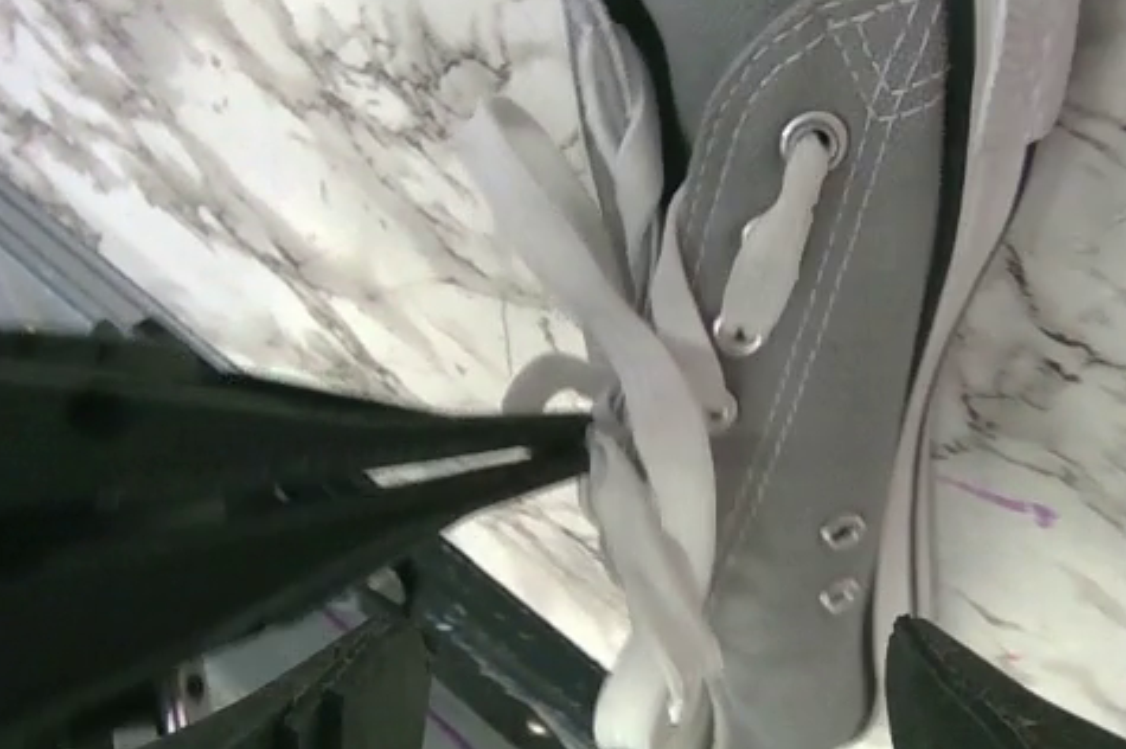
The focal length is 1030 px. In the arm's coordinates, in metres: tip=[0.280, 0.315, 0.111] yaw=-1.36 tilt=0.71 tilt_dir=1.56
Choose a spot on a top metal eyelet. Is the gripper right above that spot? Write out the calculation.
Top metal eyelet: pixel (819, 124)
Spot straight below the gripper: (861, 449)
Offset right in the image ≈ -0.009 m
Offset up in the image ≈ 0.057 m
Image right, in the arm's axes = (cos(yaw), sin(yaw)) = (cos(-1.36), sin(-1.36)) = (0.209, -0.978)
Image up, in the arm's axes = (-sin(yaw), cos(yaw)) = (0.978, 0.209)
Move = offset right × image right + offset up × image up = -0.009 × (0.209, -0.978) + 0.057 × (0.978, 0.209) = (0.054, 0.021) m
New position = tip + move = (0.280, 0.315) + (0.054, 0.021) = (0.334, 0.336) m
Length of the move = √(0.054² + 0.021²) = 0.058 m
Lined up (within 0.02 m)? 0.058 ≥ 0.02, so no
